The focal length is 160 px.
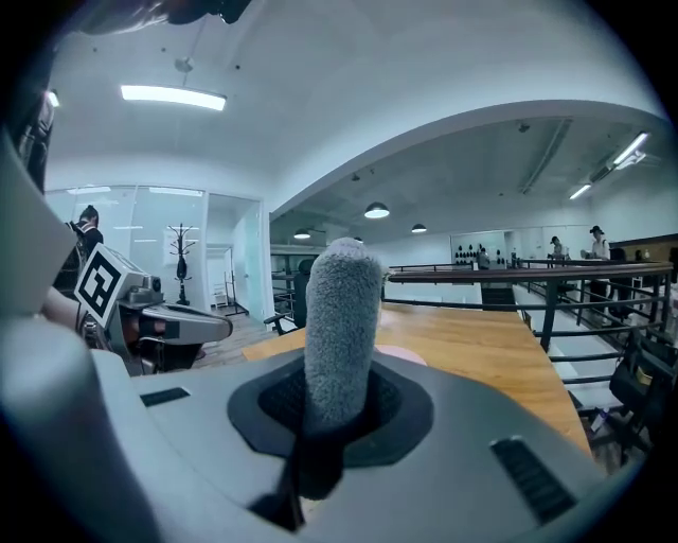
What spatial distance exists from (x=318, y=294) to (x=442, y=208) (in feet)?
19.607

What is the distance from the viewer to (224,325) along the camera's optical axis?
0.159 meters

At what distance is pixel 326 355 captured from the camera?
64mm

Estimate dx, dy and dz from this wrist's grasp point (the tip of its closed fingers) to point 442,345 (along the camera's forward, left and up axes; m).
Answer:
(0.403, -0.398, -0.243)

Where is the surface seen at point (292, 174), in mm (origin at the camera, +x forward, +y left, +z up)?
(2306, 750, 1499)

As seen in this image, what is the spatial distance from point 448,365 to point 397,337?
25.3 centimetres

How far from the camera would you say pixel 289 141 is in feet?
7.885

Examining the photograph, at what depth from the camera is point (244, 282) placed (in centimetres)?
342.4

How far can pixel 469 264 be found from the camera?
4.725 meters

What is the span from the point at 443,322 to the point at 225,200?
11.026 feet

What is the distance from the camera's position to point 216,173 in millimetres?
1987

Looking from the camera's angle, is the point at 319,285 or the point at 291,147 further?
the point at 291,147

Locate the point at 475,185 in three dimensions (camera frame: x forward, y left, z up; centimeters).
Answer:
(316.6, -357.4, 217.0)

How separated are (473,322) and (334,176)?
1.939m

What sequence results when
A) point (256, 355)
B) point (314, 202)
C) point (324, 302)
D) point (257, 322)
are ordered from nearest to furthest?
point (324, 302) → point (256, 355) → point (257, 322) → point (314, 202)

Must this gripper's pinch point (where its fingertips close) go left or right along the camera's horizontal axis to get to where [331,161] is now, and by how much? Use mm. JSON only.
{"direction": "left", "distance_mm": 93}

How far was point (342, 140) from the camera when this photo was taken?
61.73 inches

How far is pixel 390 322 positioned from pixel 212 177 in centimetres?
310.0

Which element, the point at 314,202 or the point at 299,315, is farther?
the point at 314,202

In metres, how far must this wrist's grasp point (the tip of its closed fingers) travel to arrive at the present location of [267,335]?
2.927

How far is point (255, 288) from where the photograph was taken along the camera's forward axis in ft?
9.566

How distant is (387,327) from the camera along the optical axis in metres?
0.747

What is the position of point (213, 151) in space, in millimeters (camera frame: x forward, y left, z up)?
(1881, 2099, 1938)

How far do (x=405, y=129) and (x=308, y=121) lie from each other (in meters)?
1.842

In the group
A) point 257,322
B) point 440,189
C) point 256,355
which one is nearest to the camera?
point 256,355

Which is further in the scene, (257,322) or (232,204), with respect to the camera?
(257,322)

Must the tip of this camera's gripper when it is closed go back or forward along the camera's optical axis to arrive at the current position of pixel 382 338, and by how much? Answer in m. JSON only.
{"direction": "forward", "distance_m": 0.527}
